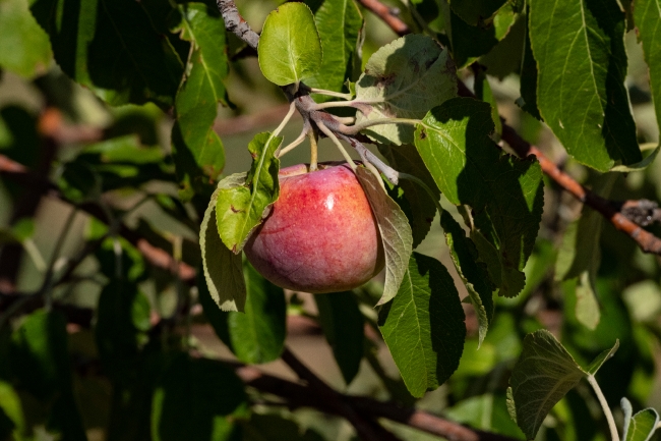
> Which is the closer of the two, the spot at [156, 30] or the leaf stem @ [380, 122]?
The leaf stem @ [380, 122] is in front.
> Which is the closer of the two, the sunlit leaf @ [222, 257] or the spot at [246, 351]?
The sunlit leaf @ [222, 257] is in front.
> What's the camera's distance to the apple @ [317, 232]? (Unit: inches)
Close to 22.1 in.
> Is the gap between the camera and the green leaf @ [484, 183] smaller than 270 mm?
No
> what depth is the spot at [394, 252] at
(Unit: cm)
56.1 cm from the camera.
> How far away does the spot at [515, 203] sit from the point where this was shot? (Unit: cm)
Maybe 56.7 cm.
